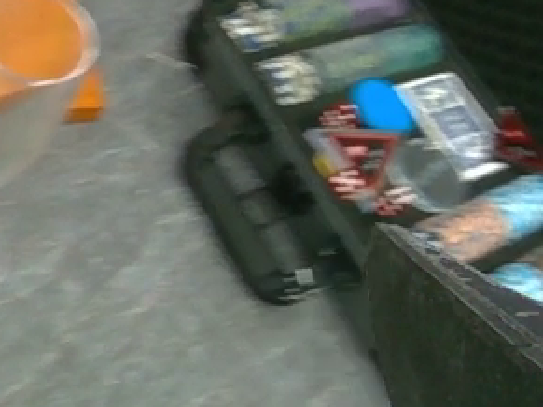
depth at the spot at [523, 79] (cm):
70.7
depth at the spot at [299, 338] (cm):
56.2
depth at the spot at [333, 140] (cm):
59.5
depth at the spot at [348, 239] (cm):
55.5
